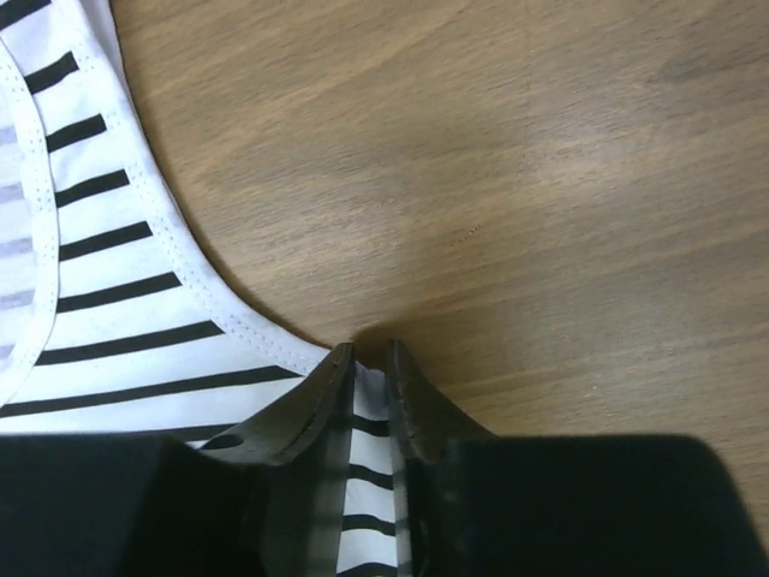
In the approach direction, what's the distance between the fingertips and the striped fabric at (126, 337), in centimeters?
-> 1.5 cm
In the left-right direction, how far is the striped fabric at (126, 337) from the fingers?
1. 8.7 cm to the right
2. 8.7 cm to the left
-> 2
